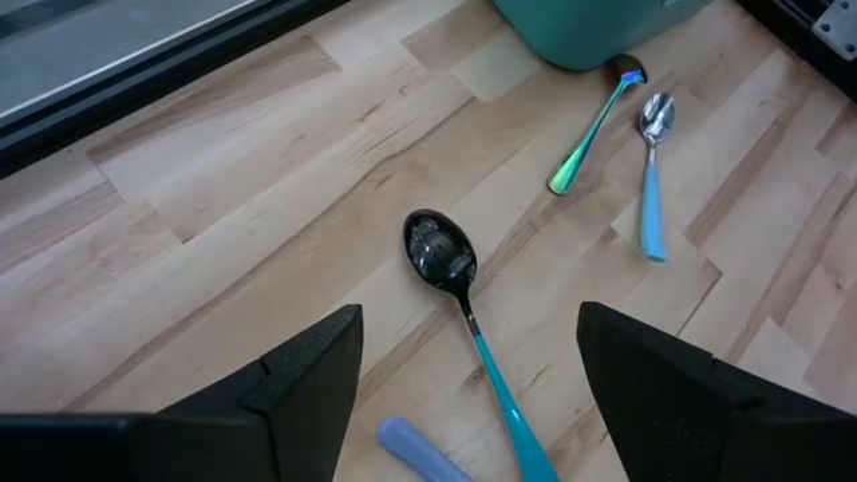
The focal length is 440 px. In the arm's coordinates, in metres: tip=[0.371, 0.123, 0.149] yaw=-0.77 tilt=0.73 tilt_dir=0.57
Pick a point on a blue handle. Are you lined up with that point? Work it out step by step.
Blue handle: at (652, 243)
Where the gripper would land if it went straight down: (397, 371)
Gap right in the image ≈ 0.180 m
Gap up in the image ≈ 0.089 m
Image right, in the arm's axes = (cos(yaw), sin(yaw)) = (cos(-0.77), sin(-0.77)) = (0.718, -0.696)
Image up, in the arm's axes = (-sin(yaw), cos(yaw)) = (0.696, 0.718)
Move = gap right * image right + gap up * image up = 0.180 * (0.718, -0.696) + 0.089 * (0.696, 0.718) = (0.191, -0.061) m
New position = tip + move = (0.371, 0.123) + (0.191, -0.061) = (0.562, 0.062) m
Length of the move = sqrt(0.191^2 + (-0.061)^2) = 0.201 m
Lined up (within 0.02 m)? 0.201 >= 0.02, so no
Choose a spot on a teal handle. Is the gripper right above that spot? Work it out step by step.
Teal handle: at (533, 454)
Where the gripper would land if it went straight down: (397, 371)
Gap right in the image ≈ 0.080 m
Gap up in the image ≈ -0.046 m
Image right, in the arm's axes = (cos(yaw), sin(yaw)) = (cos(-0.77), sin(-0.77)) = (0.718, -0.696)
Image up, in the arm's axes = (-sin(yaw), cos(yaw)) = (0.696, 0.718)
Move = gap right * image right + gap up * image up = 0.080 * (0.718, -0.696) + (-0.046) * (0.696, 0.718) = (0.025, -0.089) m
New position = tip + move = (0.371, 0.123) + (0.025, -0.089) = (0.396, 0.034) m
Length of the move = sqrt(0.025^2 + (-0.089)^2) = 0.092 m
Lined up (within 0.02 m)? 0.092 >= 0.02, so no
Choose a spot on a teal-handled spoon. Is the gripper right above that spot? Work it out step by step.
Teal-handled spoon: at (632, 72)
Where the gripper would land if it went straight down: (397, 371)
Gap right in the image ≈ 0.195 m
Gap up in the image ≈ 0.248 m
Image right, in the arm's axes = (cos(yaw), sin(yaw)) = (cos(-0.77), sin(-0.77)) = (0.718, -0.696)
Image up, in the arm's axes = (-sin(yaw), cos(yaw)) = (0.696, 0.718)
Move = gap right * image right + gap up * image up = 0.195 * (0.718, -0.696) + 0.248 * (0.696, 0.718) = (0.313, 0.042) m
New position = tip + move = (0.371, 0.123) + (0.313, 0.042) = (0.684, 0.165) m
Length of the move = sqrt(0.313^2 + 0.042^2) = 0.316 m
Lined up (within 0.02 m)? 0.316 >= 0.02, so no
